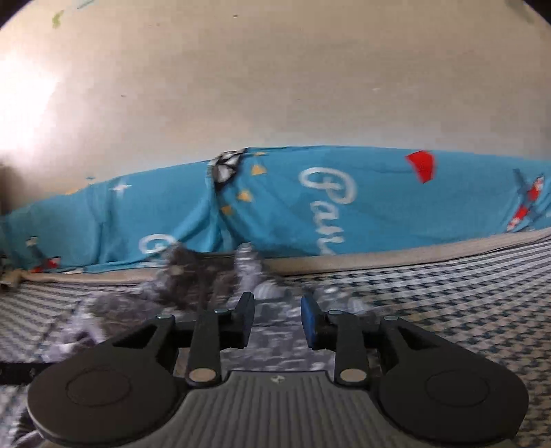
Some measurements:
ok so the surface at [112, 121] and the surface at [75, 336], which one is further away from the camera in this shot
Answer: The surface at [112, 121]
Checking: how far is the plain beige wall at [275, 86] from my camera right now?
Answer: 415 mm
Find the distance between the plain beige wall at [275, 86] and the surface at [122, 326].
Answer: 450 mm
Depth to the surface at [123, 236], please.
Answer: 410 mm
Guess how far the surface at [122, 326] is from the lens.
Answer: 234 mm
